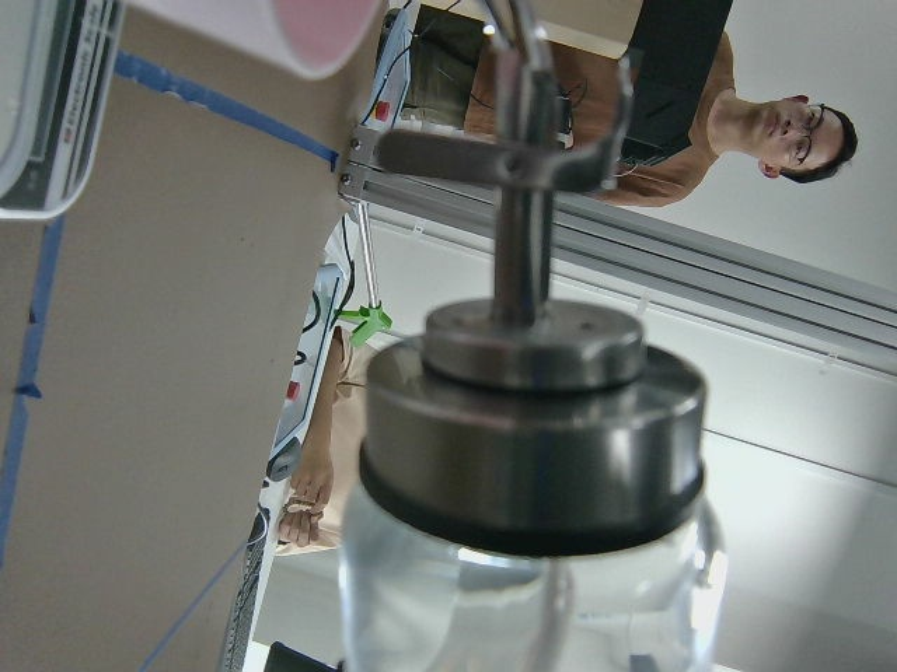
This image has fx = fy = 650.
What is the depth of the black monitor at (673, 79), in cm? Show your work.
Physical size ≈ 12.3 cm
Edges: (636, 69), (702, 88)
Apparent size = √((702 − 636)² + (88 − 69)²) = 69 px
Distance = focal length × physical size / apparent size = 650 × 12.3 / 69 = 115.9 cm
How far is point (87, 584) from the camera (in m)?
0.347
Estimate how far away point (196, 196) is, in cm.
33.5
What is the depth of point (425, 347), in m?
0.192
